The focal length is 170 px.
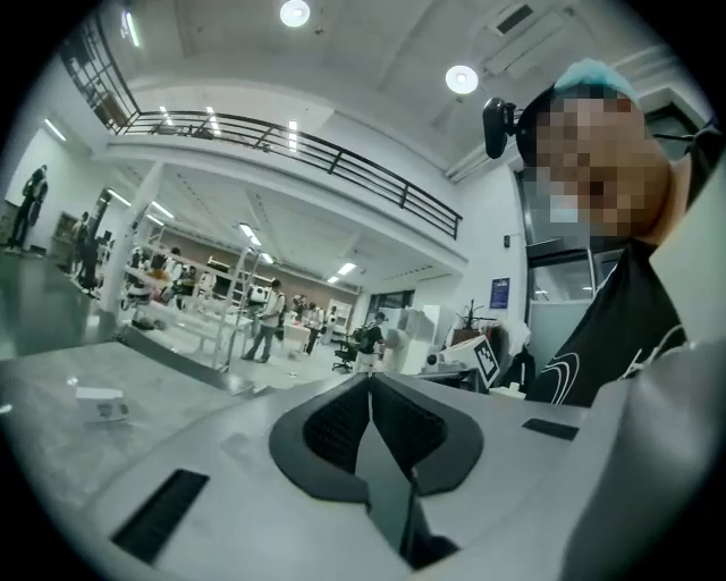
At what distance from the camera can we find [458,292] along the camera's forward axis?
279.9 cm

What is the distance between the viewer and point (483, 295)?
7.581ft

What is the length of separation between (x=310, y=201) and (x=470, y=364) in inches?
91.40

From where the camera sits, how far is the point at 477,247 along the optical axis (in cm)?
266.1

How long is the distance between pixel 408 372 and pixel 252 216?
4.347 m

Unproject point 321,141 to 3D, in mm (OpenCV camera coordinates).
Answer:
(-742, -2389, 2217)

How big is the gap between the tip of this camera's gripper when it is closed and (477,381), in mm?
163

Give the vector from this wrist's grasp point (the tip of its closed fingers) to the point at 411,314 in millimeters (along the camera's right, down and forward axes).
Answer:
(818, 440, 3060)

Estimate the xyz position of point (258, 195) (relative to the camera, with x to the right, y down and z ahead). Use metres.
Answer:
(-1.879, -1.603, 2.442)

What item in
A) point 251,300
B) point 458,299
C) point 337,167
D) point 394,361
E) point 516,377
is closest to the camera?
point 516,377

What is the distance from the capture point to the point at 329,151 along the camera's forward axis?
232.5 cm

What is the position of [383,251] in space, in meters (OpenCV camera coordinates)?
(0.347, -0.794, 3.557)

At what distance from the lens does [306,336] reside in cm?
382.2

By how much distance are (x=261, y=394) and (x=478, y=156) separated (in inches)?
201.25

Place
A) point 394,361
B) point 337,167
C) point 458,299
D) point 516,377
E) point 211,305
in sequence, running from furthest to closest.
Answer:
point 394,361, point 458,299, point 337,167, point 211,305, point 516,377

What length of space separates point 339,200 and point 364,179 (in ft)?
2.533

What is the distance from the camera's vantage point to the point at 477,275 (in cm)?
252.8

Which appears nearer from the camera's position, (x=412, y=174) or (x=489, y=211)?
(x=489, y=211)

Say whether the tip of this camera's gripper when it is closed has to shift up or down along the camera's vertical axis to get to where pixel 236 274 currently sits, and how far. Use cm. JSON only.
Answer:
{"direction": "up", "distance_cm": 22.7}

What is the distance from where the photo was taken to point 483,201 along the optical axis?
8.808ft

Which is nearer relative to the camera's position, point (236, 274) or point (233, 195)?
point (236, 274)

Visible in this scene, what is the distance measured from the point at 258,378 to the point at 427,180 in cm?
472.8

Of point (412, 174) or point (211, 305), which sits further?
point (412, 174)

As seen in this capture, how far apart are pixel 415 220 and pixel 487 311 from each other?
5.564ft

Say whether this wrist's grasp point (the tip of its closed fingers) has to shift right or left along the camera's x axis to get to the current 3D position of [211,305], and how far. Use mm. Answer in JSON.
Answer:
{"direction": "left", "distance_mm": 1935}

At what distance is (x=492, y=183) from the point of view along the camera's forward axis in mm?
2521

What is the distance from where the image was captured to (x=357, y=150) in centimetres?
260.0
